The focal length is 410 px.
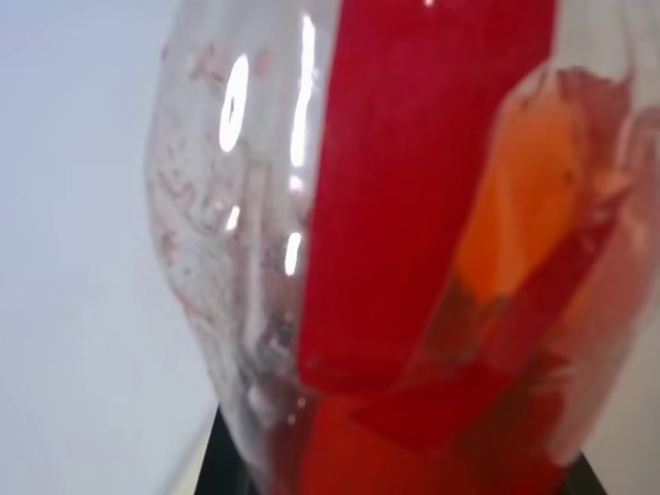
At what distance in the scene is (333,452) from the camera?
58 millimetres

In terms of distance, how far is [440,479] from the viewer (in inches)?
2.28

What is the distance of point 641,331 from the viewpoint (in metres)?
0.192

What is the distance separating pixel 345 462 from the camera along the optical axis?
57 mm

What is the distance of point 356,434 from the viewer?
0.060m

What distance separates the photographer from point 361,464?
2.22 inches

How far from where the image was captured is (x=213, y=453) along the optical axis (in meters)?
0.072

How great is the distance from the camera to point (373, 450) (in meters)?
0.058
